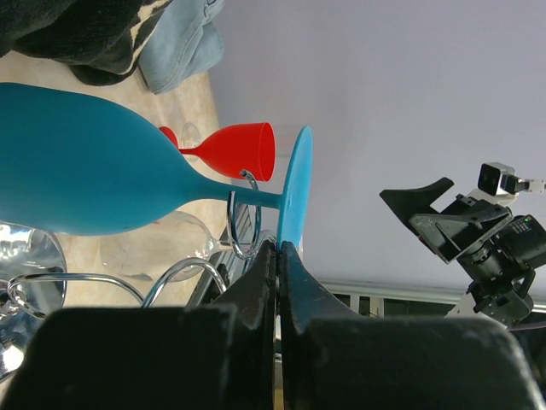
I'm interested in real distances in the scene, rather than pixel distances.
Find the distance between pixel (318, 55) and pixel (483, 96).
0.325m.
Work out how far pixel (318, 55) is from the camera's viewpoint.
0.654m.
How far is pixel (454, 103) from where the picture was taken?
0.651m.
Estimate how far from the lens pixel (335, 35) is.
0.627m.
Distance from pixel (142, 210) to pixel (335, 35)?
0.594m.
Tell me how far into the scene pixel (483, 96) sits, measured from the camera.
0.632m.
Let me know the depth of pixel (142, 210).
0.162m.
